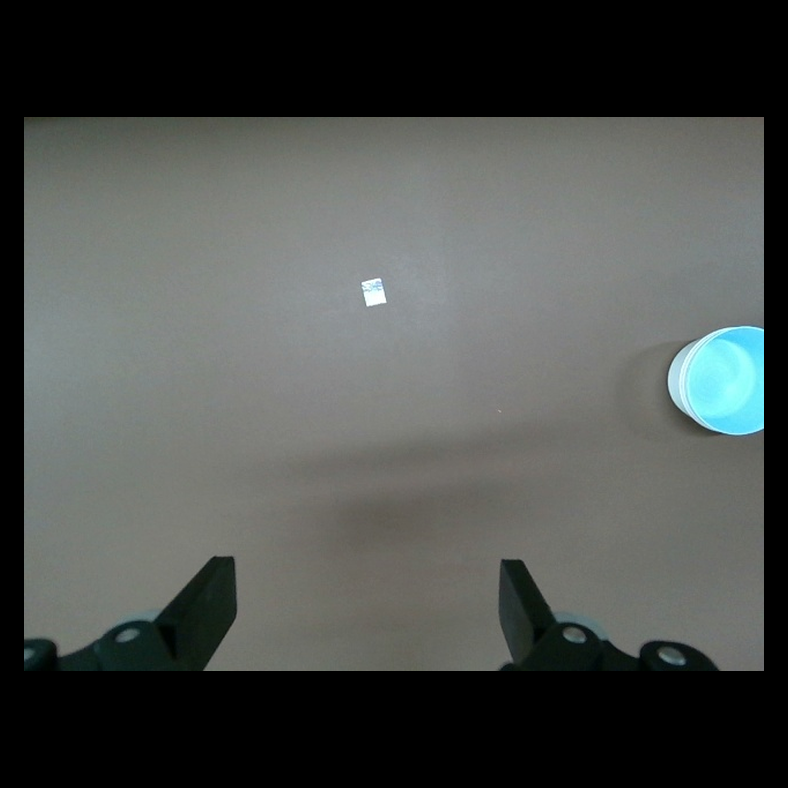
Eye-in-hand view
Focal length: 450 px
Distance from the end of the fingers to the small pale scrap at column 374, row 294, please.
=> 0.42 m
